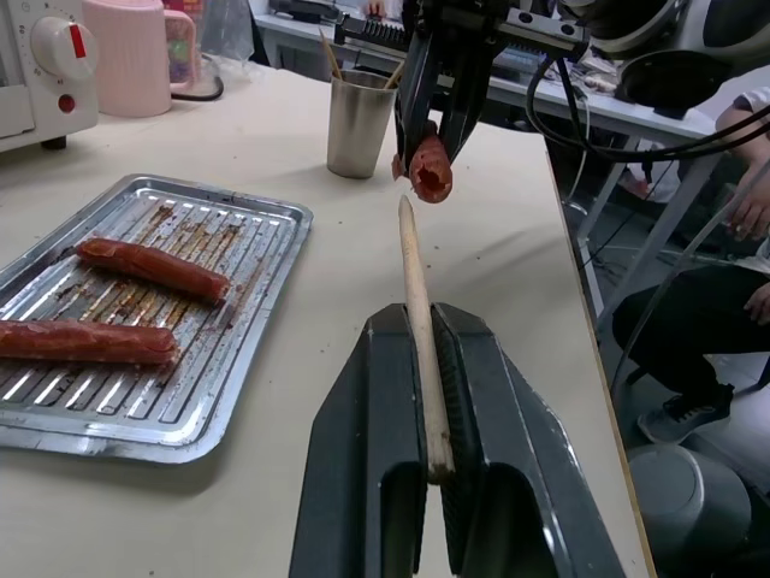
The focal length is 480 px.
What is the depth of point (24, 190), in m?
0.34
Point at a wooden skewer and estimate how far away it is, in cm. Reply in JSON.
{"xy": [418, 306], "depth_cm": 10.2}
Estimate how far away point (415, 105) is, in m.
0.21
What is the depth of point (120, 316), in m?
0.25
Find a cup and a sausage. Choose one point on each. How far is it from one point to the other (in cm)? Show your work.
Cup: pixel (362, 107), depth ≈ 42.6 cm
Sausage: pixel (150, 264), depth ≈ 27.0 cm
Offset in the image plane ≈ 19.0 cm
Depth offset = 42.6 - 27.0 = 15.6 cm
Distance = sqrt(offset in the image plane^2 + depth offset^2) = sqrt(19.0^2 + 15.6^2) = 24.6 cm
